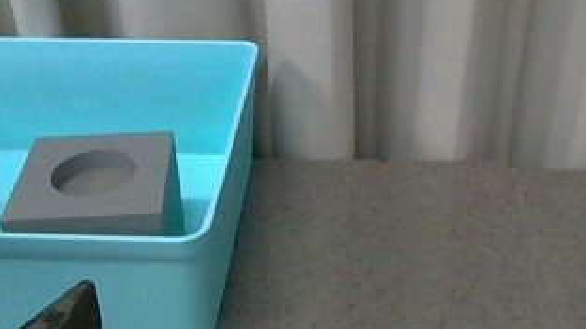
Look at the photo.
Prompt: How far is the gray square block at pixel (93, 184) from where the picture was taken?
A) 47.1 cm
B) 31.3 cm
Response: A) 47.1 cm

